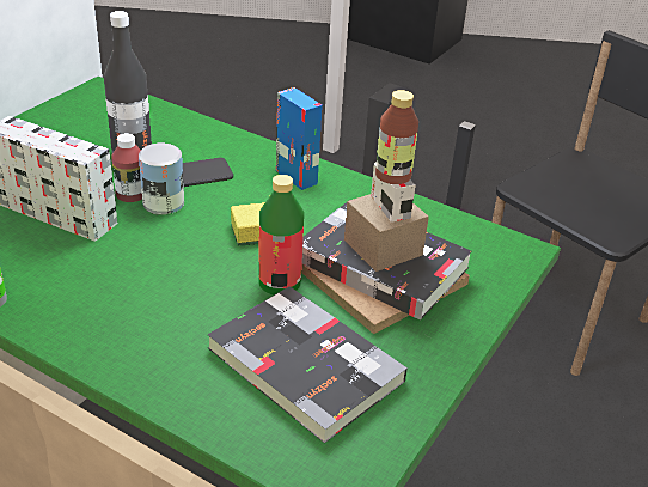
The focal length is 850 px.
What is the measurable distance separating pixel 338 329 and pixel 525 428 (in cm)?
128.2

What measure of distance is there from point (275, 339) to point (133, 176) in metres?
0.466

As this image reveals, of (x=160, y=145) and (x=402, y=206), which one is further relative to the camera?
(x=160, y=145)

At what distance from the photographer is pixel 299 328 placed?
4.134 ft

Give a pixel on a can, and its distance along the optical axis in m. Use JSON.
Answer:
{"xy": [162, 178], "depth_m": 1.470}

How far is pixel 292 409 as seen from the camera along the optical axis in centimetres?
115.3

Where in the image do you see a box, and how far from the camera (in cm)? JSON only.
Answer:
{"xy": [383, 233], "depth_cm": 129.1}

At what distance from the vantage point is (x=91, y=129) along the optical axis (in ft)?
5.737

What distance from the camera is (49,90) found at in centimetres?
183.4

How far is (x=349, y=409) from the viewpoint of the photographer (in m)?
1.137

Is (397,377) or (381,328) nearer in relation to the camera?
(397,377)

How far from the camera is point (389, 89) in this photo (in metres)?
2.908

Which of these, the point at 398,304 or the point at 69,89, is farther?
the point at 69,89

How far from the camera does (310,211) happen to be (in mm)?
1555

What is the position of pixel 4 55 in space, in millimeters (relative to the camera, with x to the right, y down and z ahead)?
(-638, -374, 1696)

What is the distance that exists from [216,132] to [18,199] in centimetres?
44.9

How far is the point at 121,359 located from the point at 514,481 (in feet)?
4.404

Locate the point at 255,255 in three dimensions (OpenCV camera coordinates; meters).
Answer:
(-0.117, 0.020, 1.441)

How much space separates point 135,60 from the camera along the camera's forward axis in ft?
4.985

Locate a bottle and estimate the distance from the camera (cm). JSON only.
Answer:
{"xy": [281, 238], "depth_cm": 129.3}
